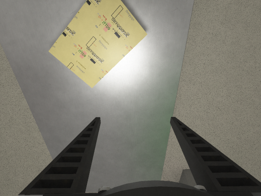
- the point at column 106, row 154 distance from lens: 62.3 centimetres
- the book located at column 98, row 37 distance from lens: 35.2 centimetres
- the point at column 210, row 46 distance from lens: 111.9 centimetres
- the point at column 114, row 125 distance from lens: 53.7 centimetres
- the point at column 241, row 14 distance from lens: 101.7 centimetres
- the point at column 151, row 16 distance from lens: 35.9 centimetres
